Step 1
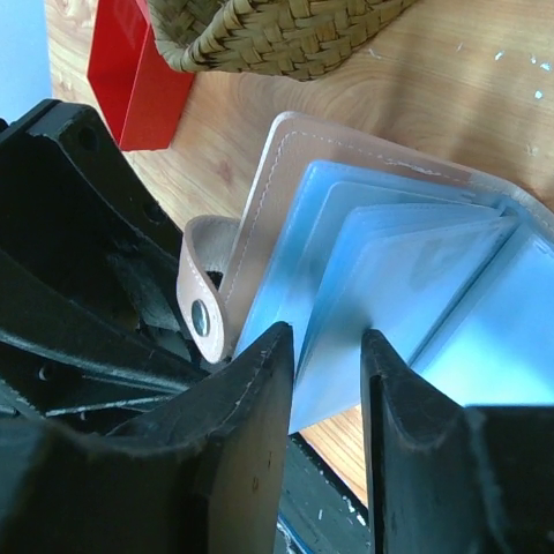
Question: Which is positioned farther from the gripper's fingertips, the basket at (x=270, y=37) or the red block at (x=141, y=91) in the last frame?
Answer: red block

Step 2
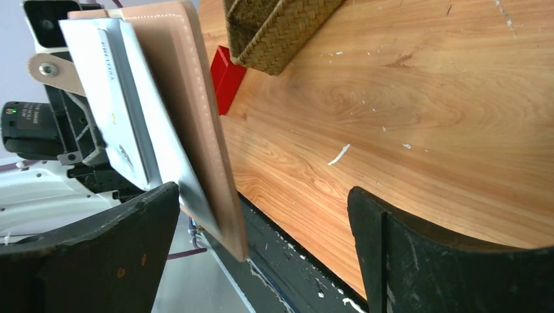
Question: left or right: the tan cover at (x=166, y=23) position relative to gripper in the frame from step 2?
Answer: left

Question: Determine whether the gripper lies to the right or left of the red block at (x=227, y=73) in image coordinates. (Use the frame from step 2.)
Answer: right

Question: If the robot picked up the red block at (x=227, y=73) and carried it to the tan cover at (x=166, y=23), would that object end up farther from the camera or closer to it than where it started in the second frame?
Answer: closer

